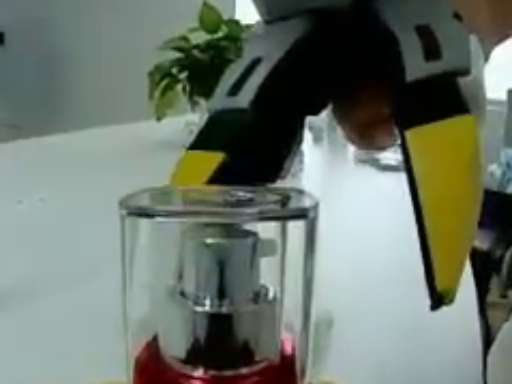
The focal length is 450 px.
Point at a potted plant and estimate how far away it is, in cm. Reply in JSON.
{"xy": [202, 52], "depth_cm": 106.6}
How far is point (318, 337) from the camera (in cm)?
31.8
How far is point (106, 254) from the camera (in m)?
0.468
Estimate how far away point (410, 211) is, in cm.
64.8
